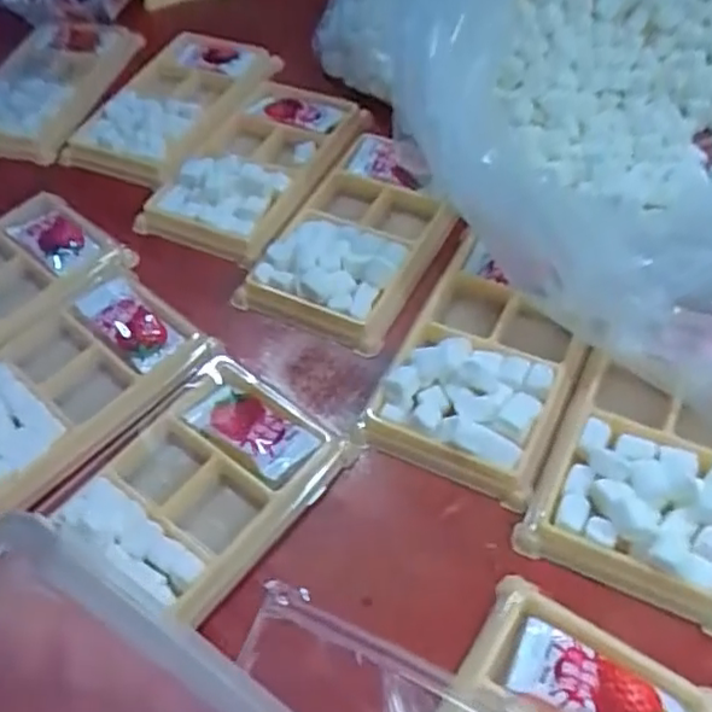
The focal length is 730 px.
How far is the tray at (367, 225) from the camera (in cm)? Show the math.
Endpoints: (379, 136), (244, 310)
True size ~ 11.4 cm
Apparent size = sqrt((379 - 244)**2 + (310 - 136)**2) = 220 px
Depth = focal length * true size / apparent size = 730 * 11.4 / 220 = 37.8 cm
